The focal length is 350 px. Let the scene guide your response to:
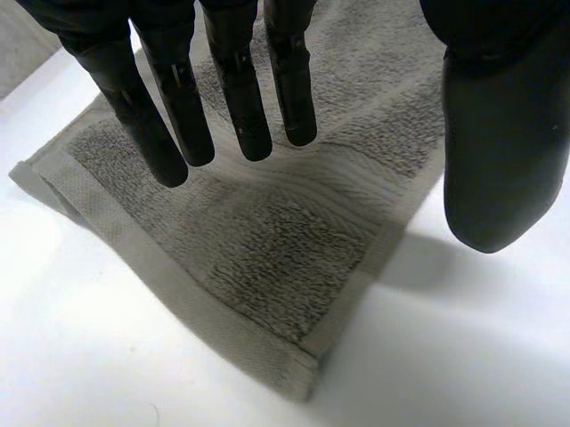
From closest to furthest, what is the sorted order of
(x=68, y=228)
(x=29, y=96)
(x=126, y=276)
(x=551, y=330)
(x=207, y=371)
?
(x=551, y=330) → (x=207, y=371) → (x=126, y=276) → (x=68, y=228) → (x=29, y=96)

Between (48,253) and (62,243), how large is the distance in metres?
0.011

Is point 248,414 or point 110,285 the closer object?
point 248,414

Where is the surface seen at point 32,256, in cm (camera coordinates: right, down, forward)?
(-16.6, 2.6, 22.7)

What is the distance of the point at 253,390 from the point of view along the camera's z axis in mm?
126

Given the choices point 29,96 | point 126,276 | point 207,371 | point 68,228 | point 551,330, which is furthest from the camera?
point 29,96

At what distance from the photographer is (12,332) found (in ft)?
0.619

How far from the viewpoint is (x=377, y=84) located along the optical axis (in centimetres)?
18.9

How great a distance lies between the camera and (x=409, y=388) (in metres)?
0.111

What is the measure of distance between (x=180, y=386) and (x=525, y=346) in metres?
0.122

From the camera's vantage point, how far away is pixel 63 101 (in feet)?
1.458

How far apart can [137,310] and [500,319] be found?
0.151 metres

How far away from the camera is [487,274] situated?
0.121 m

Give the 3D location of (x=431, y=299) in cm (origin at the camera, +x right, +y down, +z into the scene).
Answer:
(5.1, 2.9, 12.3)

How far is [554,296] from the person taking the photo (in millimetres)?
111

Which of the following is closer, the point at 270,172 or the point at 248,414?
the point at 248,414

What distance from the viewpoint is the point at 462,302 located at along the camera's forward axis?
119 mm

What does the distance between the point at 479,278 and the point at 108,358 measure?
15.7cm

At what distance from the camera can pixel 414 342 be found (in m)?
0.117

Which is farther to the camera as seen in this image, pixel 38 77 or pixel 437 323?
pixel 38 77

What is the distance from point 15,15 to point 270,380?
77.6cm

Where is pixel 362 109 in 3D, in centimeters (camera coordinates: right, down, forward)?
(4.0, -5.6, 18.2)

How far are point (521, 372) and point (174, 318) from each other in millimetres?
131
